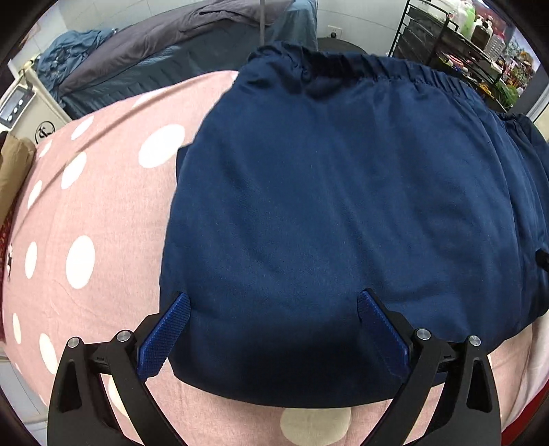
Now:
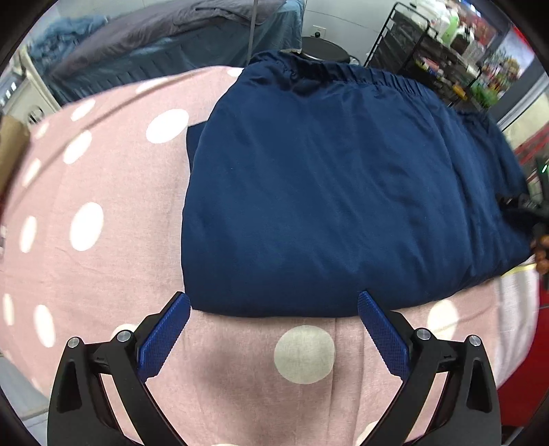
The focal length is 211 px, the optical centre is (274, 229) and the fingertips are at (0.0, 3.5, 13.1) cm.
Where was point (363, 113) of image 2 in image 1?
[403, 121]
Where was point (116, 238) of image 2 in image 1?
[107, 280]
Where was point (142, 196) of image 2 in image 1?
[132, 233]
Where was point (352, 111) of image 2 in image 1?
[388, 119]
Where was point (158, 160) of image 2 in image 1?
[149, 189]
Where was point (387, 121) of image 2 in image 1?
[433, 132]
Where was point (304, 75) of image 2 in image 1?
[320, 73]
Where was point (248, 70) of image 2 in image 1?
[245, 70]
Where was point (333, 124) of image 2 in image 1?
[362, 137]
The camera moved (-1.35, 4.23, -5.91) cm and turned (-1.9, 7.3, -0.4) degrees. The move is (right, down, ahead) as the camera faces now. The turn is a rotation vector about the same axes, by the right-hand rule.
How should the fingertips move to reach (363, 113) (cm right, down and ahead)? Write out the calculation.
Match in image 1: (403, 121)
Lens distortion: too large to triangulate
Depth ≈ 20.9 cm
Right of the camera ≈ 10.8 cm
Down from the camera ≈ -14.1 cm
Offset = (right, down, depth) - fingertips = (10.8, -14.1, 20.9) - (0.0, 3.5, 13.1) = (10.8, -17.6, 7.8) cm
Would closing now pinch that exact spot? no
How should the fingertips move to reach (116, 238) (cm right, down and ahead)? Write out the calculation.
Match in image 1: (107, 280)
Lens distortion: too large to triangulate
Depth ≈ 22.3 cm
Right of the camera ≈ -21.0 cm
Down from the camera ≈ 1.2 cm
Offset = (right, down, depth) - fingertips = (-21.0, 1.2, 22.3) - (0.0, 3.5, 13.1) = (-21.0, -2.3, 9.2) cm
Would closing now pinch that exact spot? no
